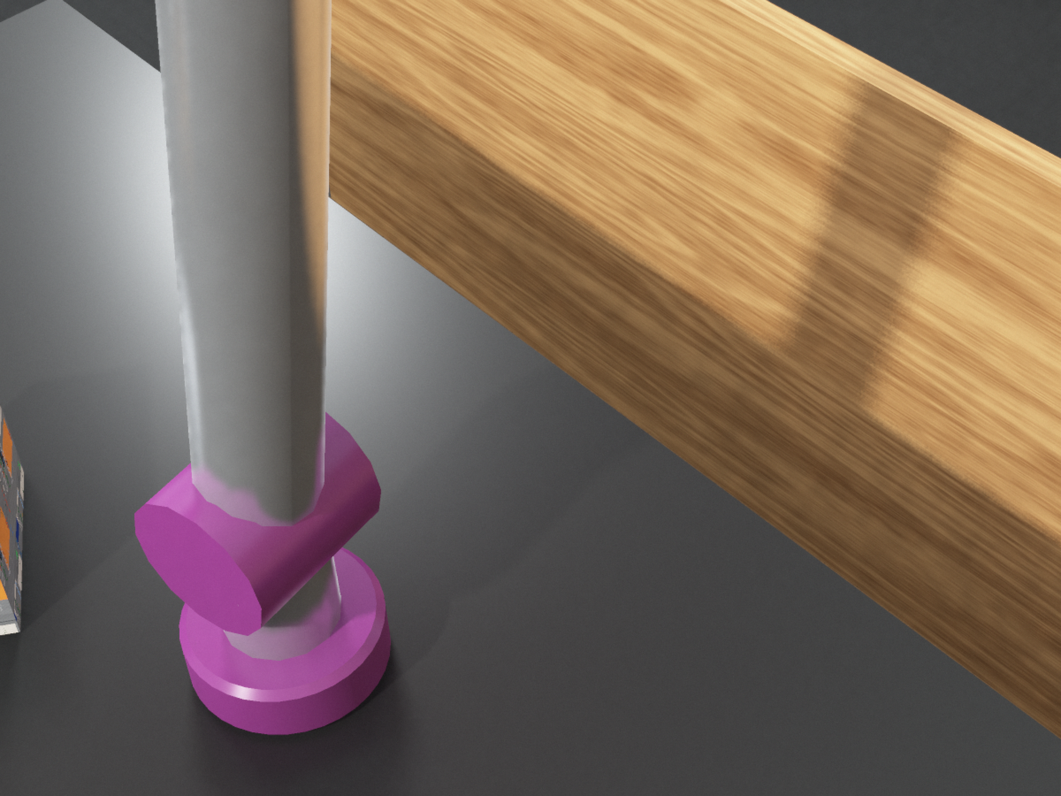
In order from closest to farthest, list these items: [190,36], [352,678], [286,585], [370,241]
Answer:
[190,36], [286,585], [352,678], [370,241]

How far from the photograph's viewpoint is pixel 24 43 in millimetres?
1328

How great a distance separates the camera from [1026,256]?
1055 millimetres

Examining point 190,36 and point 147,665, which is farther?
point 147,665

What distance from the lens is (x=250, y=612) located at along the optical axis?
0.837m

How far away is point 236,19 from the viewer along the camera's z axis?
603 millimetres

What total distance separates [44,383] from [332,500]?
1.024 feet

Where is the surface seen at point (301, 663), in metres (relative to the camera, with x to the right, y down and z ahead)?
(-0.109, 0.126, 0.897)

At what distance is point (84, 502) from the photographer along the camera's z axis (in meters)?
1.022

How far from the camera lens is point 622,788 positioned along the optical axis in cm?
88.2

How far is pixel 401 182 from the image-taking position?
158.1 centimetres

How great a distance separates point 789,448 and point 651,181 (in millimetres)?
214

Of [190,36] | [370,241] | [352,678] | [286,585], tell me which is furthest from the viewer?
[370,241]

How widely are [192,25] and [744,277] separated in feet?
2.334

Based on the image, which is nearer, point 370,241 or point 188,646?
point 188,646

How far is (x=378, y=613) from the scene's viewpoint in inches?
36.14

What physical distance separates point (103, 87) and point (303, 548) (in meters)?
0.562

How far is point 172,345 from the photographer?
1106 mm

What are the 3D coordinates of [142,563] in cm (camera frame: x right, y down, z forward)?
(-20.3, 8.7, 99.0)

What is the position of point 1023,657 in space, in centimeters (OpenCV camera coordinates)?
(32.8, 17.2, 125.4)

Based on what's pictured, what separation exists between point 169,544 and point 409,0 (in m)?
0.684

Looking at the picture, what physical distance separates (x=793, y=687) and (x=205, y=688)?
28.4cm
